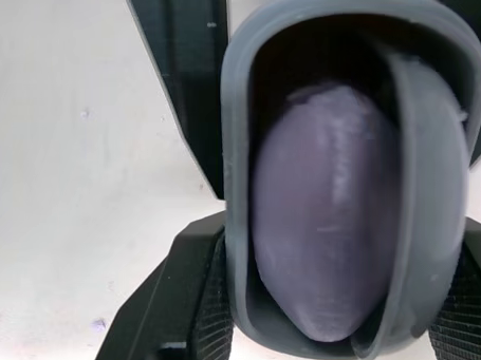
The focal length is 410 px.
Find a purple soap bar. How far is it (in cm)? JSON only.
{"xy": [324, 200], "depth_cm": 5.8}
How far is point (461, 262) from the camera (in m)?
0.069
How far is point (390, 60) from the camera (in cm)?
6.1
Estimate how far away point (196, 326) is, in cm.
6.0
